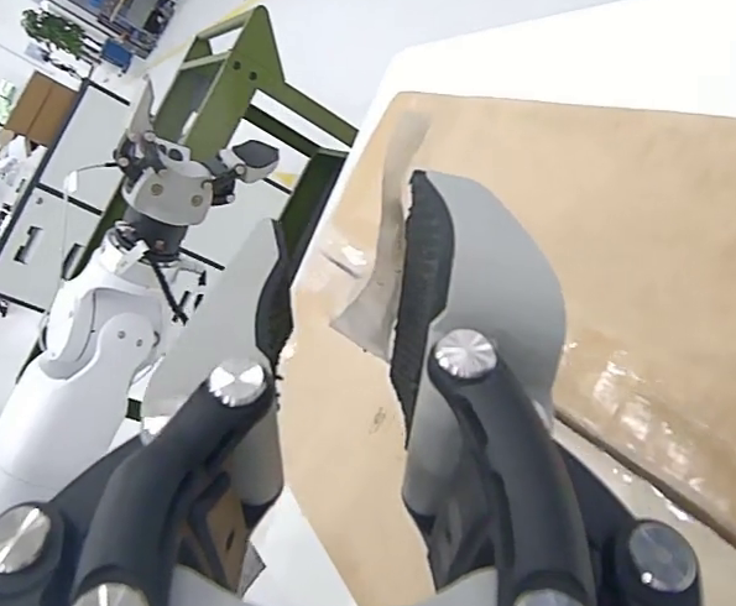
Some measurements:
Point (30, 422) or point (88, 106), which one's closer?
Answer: point (30, 422)
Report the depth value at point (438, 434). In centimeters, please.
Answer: 9.0 centimeters
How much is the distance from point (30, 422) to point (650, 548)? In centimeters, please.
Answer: 54.4 centimeters
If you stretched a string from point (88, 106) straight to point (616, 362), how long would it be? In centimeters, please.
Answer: 178.5 centimeters
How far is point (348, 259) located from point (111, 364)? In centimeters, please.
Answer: 28.3 centimeters
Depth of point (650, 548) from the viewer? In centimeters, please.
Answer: 7.2 centimeters
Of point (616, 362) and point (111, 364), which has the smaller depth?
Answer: point (616, 362)
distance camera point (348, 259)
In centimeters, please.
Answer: 35.5 centimeters
